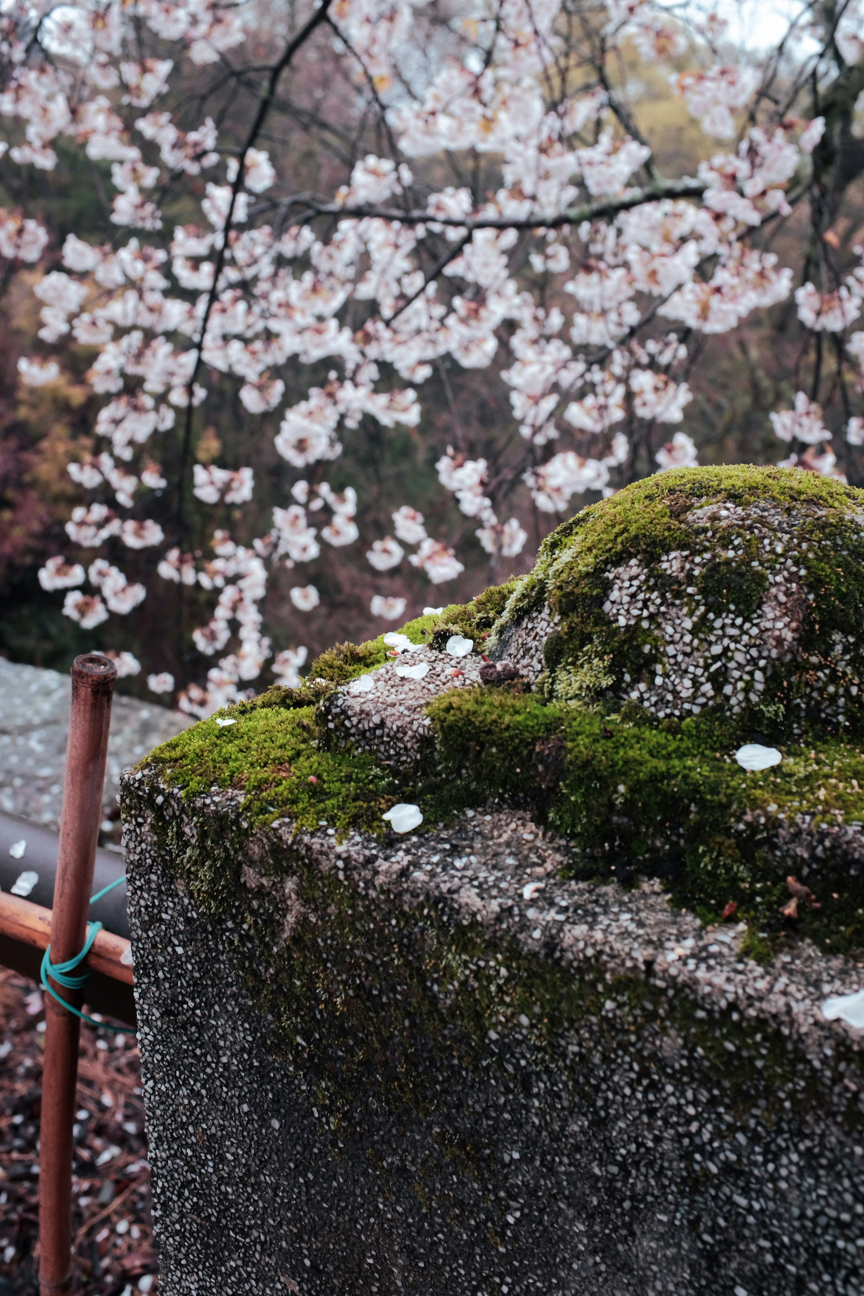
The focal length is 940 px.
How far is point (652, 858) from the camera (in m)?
0.34
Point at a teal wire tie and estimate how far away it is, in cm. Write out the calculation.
Pixel: (75, 962)
Endpoints: (75, 1016), (91, 896)
Size in the image = sqrt((91 - 75)^2 + (1016 - 896)^2) = 121 px
True size: about 6.5 cm
Distance = focal length * true size / size in the image = 940 * 6.5 / 121 = 50.5 cm
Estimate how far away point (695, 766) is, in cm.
34.4
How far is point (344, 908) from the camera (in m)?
0.35
